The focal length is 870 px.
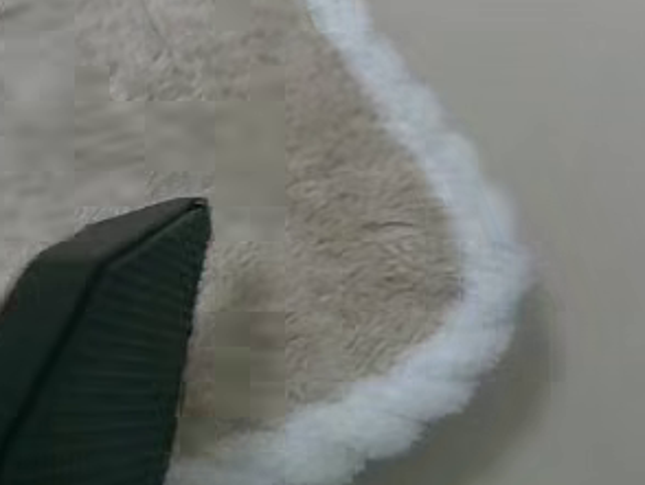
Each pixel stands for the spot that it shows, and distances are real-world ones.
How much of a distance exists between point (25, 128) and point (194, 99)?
0.02m

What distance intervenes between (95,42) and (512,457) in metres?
0.08

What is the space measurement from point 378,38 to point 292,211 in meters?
0.04

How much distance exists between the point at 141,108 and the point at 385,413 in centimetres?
5.5

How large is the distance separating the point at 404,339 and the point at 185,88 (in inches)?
1.89

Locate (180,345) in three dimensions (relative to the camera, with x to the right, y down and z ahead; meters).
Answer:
(-0.014, 0.010, 0.094)

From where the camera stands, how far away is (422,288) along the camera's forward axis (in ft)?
0.39

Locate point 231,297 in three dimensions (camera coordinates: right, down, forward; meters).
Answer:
(-0.012, 0.007, 0.117)

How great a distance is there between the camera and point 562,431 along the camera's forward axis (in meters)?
0.12

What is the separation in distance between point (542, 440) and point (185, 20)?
80 millimetres

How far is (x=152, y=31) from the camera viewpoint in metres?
0.13

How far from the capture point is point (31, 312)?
0.07 metres

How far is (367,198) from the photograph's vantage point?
0.12m

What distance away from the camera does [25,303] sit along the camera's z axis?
0.239 feet

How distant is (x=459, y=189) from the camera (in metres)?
0.12

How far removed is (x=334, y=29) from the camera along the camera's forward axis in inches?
5.30

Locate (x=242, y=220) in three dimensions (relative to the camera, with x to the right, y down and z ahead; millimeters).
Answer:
(-11, -3, 121)

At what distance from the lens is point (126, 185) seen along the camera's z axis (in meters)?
0.12
